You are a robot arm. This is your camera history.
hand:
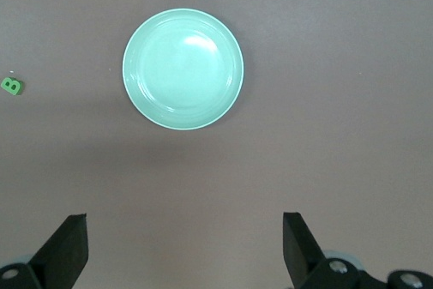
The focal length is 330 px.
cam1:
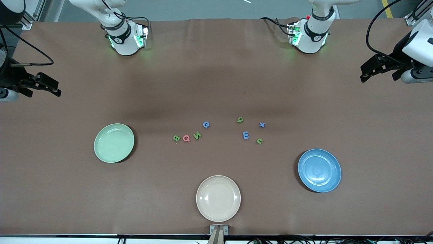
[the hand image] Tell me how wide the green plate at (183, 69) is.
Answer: ~19.9 cm.
